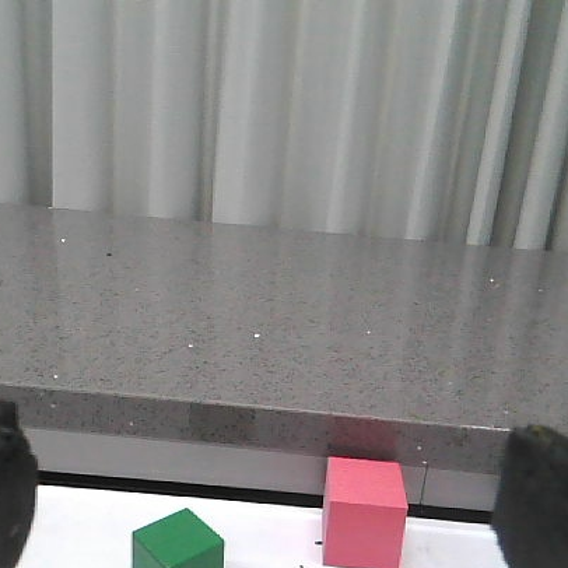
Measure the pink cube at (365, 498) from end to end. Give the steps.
True span ≈ 8.1 cm
Edge pixels: (359, 566), (369, 460)
Span in pixels = √((369 − 359)² + (566 − 460)²) = 106 px
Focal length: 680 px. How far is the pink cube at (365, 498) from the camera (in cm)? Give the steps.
Distance = focal length × true span ÷ span in pixels = 680 × 8.1 ÷ 106 = 52.0 cm
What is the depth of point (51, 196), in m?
1.204
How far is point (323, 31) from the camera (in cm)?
107.8
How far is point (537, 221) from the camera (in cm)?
116.0
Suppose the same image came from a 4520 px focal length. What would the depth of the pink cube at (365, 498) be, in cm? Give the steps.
Distance = focal length × true span ÷ span in pixels = 4520 × 8.1 ÷ 106 = 345.4 cm
